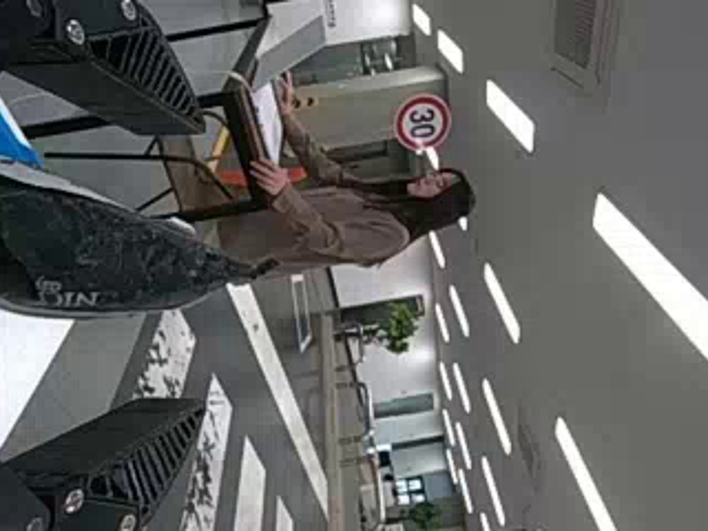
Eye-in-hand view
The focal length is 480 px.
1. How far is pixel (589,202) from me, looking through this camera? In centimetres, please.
around 333.4 cm
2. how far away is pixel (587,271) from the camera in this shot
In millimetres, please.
around 3509 mm
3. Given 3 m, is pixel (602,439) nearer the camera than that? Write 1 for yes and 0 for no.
0
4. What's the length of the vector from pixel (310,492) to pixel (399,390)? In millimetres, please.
around 5081 mm
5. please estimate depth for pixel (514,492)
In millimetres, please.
around 6984 mm
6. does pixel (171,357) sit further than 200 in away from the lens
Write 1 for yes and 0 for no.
0
